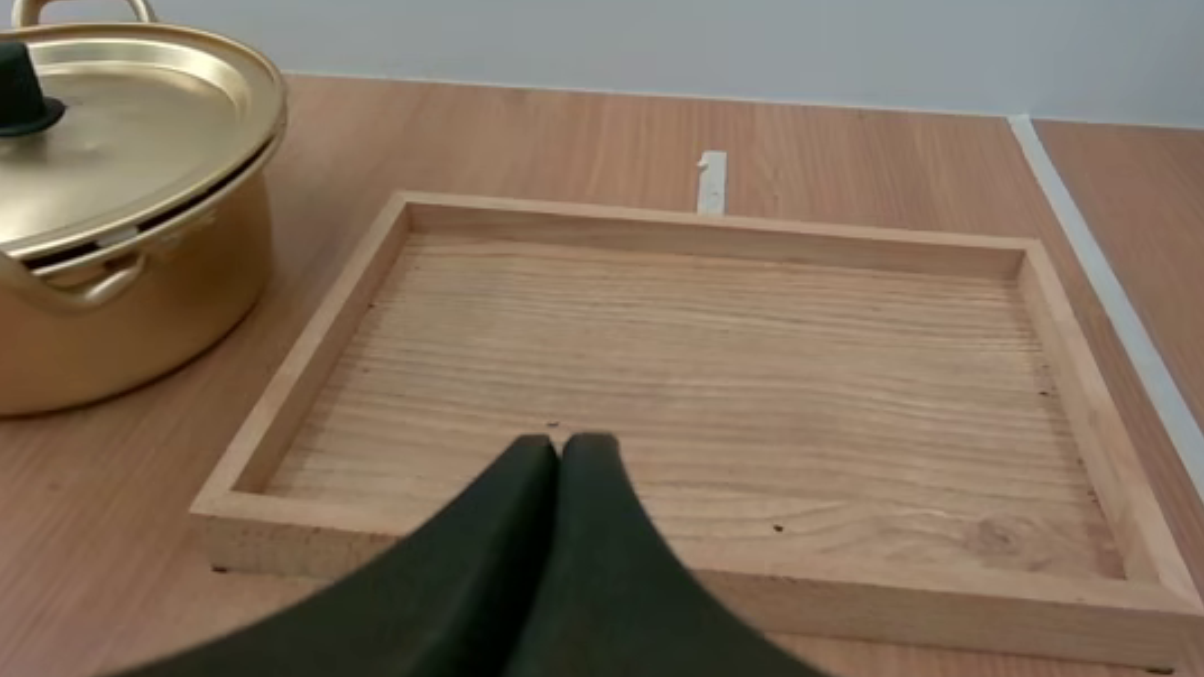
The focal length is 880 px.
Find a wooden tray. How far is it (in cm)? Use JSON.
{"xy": [868, 427], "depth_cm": 28.0}
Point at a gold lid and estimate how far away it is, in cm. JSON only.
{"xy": [171, 106], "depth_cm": 31.1}
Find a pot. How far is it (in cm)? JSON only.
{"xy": [106, 146], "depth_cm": 28.3}
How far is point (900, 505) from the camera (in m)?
0.256
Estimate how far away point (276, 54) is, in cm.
49.1
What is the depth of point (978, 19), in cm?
44.6
